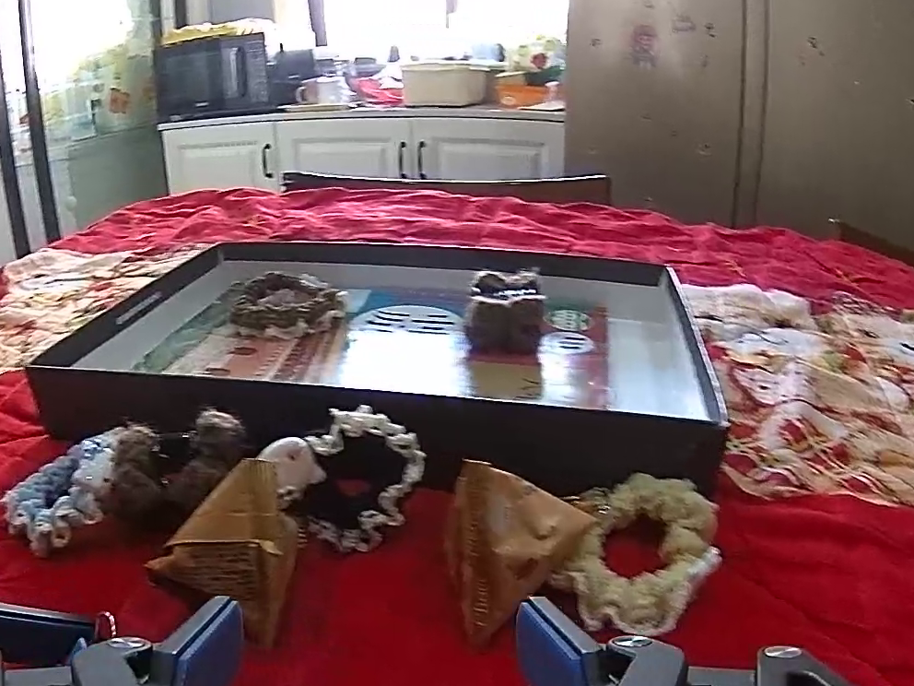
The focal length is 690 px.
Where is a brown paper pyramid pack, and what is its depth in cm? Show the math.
Pixel: (512, 533)
Edge pixels: (462, 619), (533, 485)
Span in the image = √((533 - 462)² + (619 - 485)²) = 152 px
Physical span ≈ 4.8 cm
Depth = focal length · physical span / span in the image = 690 · 4.8 / 152 = 21.8 cm
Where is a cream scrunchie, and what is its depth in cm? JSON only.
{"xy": [645, 604], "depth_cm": 19.9}
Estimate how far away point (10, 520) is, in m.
0.255
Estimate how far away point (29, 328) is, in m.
0.476
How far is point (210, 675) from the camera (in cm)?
10.6
